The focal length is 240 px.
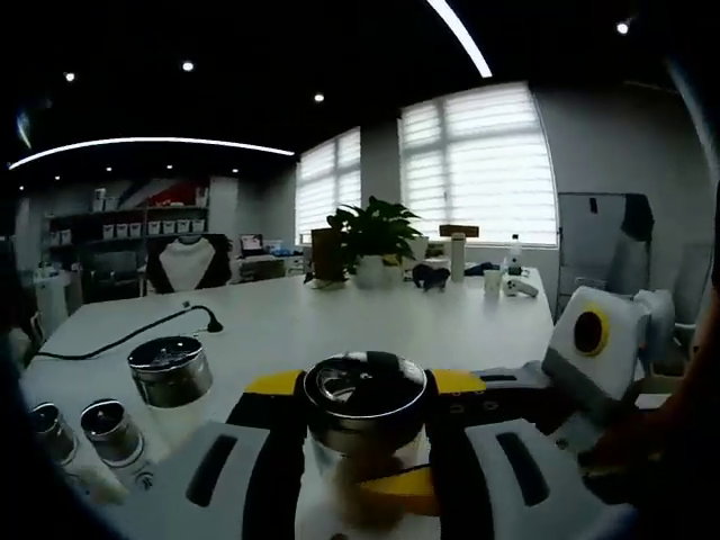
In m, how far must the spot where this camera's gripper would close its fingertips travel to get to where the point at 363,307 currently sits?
0.526

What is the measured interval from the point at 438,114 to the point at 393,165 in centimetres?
87.4

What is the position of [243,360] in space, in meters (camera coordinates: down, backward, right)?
(0.148, -0.319, -0.197)

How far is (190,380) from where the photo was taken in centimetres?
8.7

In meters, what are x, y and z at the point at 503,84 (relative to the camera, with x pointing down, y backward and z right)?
(-1.960, -1.646, 1.459)

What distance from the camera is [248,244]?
3040 mm

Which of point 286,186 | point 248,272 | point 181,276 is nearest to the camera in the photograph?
point 181,276

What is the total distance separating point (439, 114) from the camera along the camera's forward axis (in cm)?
224.3

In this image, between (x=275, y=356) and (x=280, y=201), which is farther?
(x=280, y=201)

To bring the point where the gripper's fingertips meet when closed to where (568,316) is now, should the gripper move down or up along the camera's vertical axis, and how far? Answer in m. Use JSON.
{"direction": "up", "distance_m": 0.021}

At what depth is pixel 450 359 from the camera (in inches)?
13.11

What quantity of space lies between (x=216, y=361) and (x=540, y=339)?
57.4 centimetres

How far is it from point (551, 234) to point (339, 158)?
3107 mm

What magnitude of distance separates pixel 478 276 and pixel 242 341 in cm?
113.7

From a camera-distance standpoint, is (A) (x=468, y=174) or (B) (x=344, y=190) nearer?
(A) (x=468, y=174)

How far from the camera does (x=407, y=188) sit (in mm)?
2675

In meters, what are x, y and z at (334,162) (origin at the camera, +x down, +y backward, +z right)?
(-1.680, -3.509, -0.527)

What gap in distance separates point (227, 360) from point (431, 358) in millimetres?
325

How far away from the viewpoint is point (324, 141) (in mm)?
3575

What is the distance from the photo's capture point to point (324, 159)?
3668mm

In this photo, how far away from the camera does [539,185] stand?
1.666 m

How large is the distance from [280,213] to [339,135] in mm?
2132

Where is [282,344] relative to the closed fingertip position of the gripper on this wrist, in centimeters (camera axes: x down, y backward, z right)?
(9.0, -27.0, -15.1)

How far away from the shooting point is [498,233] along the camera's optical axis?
2.021 meters

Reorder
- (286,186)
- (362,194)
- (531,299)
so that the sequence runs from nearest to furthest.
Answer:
(531,299), (362,194), (286,186)

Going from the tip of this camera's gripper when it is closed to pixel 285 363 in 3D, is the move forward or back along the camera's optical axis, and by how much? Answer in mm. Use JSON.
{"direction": "forward", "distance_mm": 200}

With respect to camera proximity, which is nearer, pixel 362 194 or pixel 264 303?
pixel 264 303
